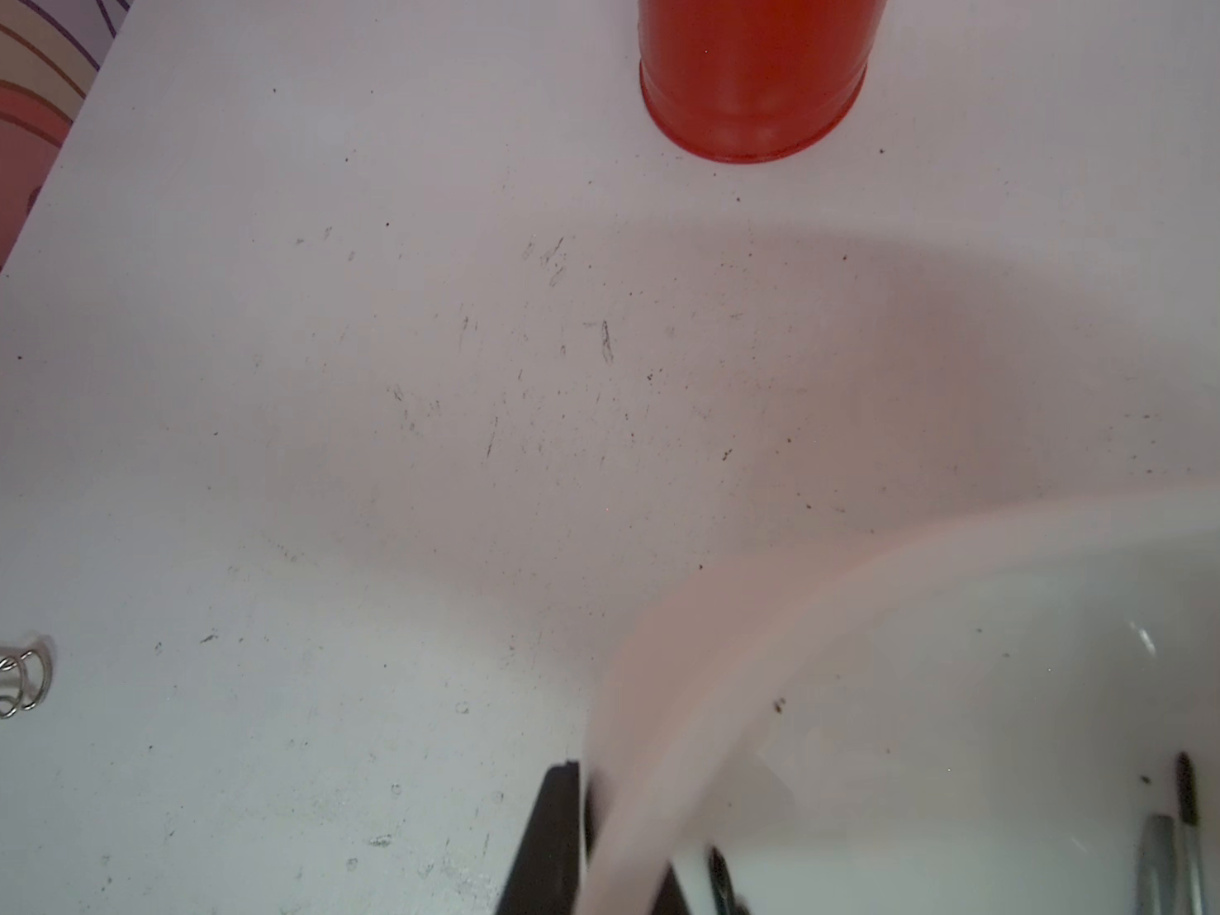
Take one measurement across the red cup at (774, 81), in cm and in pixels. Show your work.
Actual size ≈ 8.4 cm
Endpoints: (640, 81), (862, 81)
Size in the image = 862 - 640 = 222 px
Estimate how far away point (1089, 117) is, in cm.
20.6
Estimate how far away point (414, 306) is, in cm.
23.3
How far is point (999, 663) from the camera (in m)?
0.17
